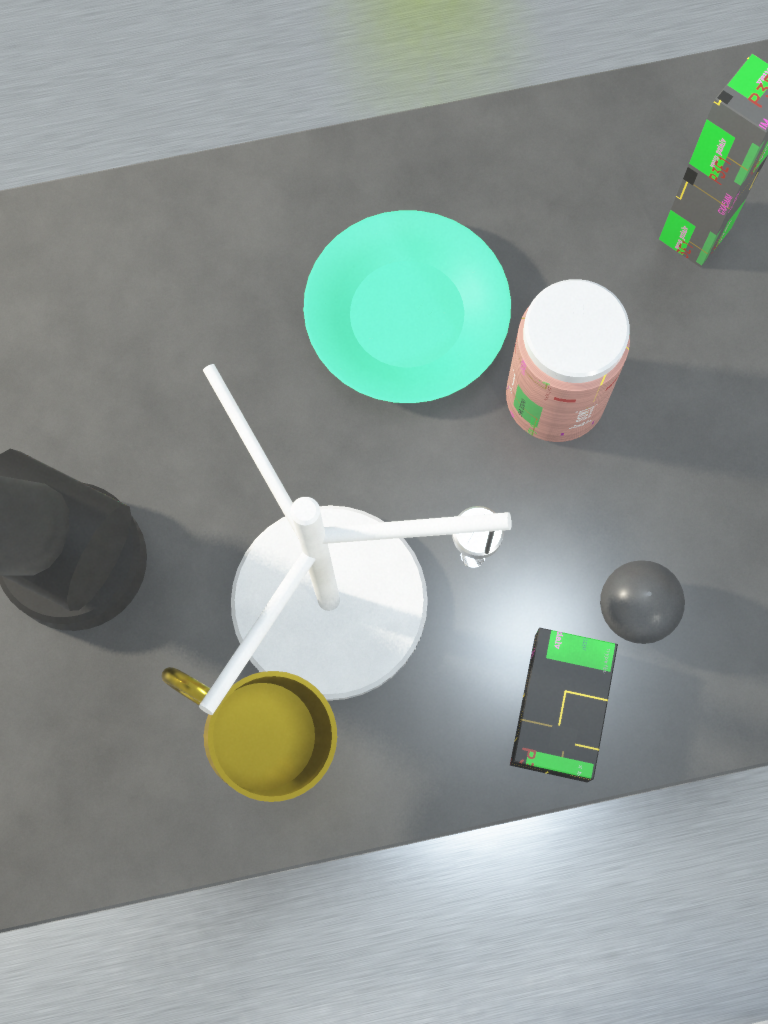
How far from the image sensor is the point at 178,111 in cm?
190.7

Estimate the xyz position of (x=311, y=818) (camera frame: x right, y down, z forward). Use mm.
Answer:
(-49, 207, 951)

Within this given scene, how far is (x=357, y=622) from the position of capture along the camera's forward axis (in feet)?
3.184

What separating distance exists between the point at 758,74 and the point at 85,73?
127.8 centimetres

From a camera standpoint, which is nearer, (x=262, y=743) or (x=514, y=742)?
(x=262, y=743)

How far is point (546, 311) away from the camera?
2.944 feet

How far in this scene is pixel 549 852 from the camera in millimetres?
1653

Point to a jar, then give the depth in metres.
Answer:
[567,359], 0.889 metres

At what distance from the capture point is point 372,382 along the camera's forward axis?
3.325 feet

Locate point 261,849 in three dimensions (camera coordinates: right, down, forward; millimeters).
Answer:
(-83, 227, 946)

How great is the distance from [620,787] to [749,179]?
0.420 meters

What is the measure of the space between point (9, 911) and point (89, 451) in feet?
1.060

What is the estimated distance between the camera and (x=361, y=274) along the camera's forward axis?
3.429ft

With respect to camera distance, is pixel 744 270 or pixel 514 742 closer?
pixel 514 742

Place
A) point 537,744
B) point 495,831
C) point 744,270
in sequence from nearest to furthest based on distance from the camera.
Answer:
point 537,744 < point 744,270 < point 495,831

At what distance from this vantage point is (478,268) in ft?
3.399

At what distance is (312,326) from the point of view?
102.1cm

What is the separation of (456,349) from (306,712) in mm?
299
